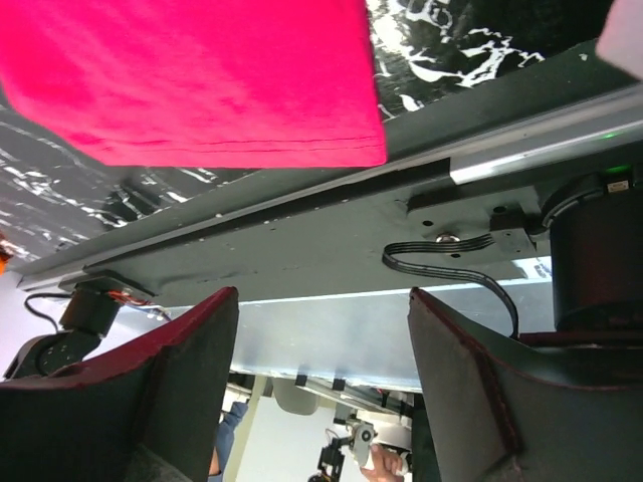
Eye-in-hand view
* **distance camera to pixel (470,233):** 23 cm.
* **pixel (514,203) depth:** 20 cm.
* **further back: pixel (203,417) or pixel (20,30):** Pixel (20,30).
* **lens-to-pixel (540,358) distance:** 8 cm.
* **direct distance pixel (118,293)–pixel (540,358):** 57 cm.
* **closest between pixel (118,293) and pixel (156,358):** Pixel (156,358).
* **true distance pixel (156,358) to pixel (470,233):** 19 cm.
